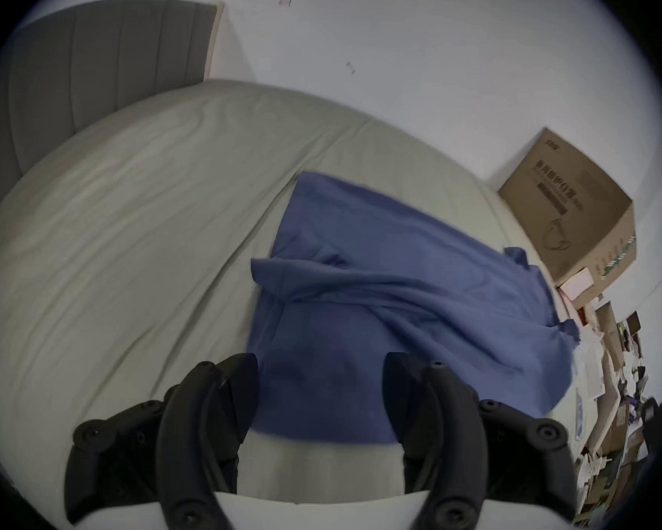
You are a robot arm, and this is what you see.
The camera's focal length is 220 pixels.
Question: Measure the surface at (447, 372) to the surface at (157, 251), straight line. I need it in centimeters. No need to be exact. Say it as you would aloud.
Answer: nineteen centimetres

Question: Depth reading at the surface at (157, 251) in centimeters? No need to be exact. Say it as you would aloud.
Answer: thirteen centimetres

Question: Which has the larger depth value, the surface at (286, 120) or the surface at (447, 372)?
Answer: the surface at (286, 120)

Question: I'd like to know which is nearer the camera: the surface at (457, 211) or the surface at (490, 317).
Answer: the surface at (490, 317)

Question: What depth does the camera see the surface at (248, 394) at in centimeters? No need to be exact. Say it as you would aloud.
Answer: nine centimetres

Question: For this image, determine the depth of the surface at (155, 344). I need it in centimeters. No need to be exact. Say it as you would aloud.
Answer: nine centimetres

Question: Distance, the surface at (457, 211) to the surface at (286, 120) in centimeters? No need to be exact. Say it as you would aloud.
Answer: thirty-eight centimetres

